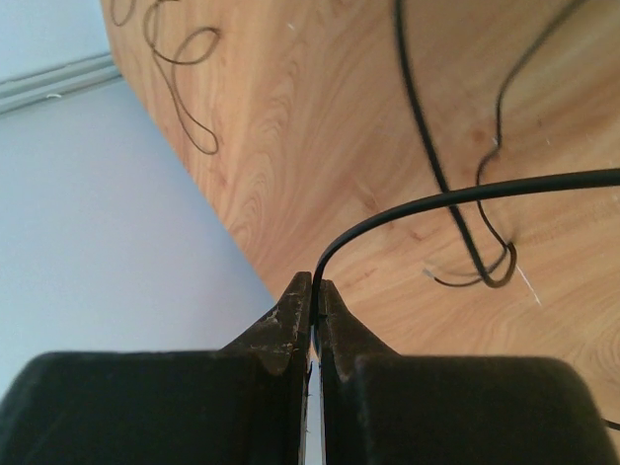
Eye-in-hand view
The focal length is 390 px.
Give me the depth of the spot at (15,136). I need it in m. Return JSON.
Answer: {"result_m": 0.542}
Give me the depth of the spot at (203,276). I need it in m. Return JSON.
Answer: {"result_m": 0.546}
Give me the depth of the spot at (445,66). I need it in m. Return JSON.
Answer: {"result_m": 0.156}
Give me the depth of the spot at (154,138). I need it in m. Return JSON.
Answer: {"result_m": 0.597}
